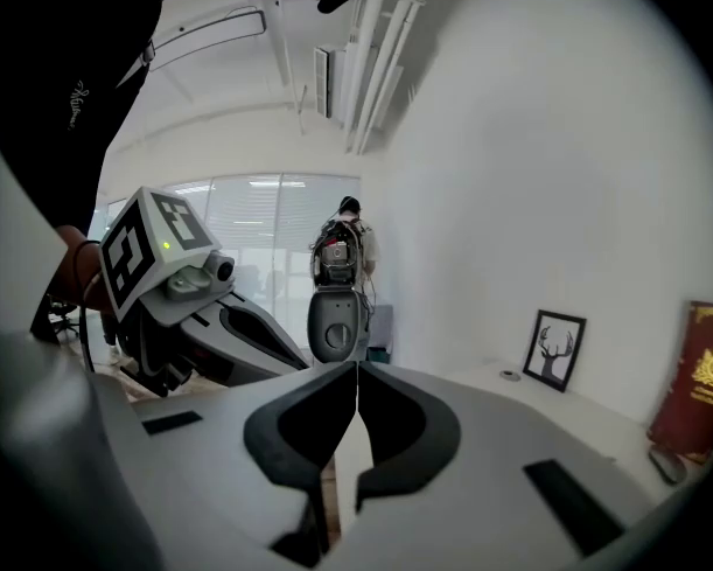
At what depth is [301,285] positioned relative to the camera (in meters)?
2.233

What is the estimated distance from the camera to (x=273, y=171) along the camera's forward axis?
2028 mm

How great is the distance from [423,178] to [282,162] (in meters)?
1.998

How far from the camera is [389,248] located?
6.240ft

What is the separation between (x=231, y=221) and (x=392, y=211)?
2079 millimetres

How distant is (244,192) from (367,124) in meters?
1.823

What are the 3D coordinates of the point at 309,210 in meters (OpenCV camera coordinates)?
(-0.625, -0.992, 2.190)

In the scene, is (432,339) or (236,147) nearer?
(432,339)

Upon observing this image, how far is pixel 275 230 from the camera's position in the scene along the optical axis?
2.120 m

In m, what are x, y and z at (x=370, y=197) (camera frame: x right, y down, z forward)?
(0.192, -1.203, 2.253)

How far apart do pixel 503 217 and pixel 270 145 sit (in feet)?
9.578

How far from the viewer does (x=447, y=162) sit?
2.748 ft

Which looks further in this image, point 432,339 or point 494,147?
point 432,339

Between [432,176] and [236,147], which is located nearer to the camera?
[432,176]

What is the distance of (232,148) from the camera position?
1860 millimetres

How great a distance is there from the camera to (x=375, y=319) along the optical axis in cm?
169.8

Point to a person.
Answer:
[370,246]

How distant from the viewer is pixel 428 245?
1.093 metres
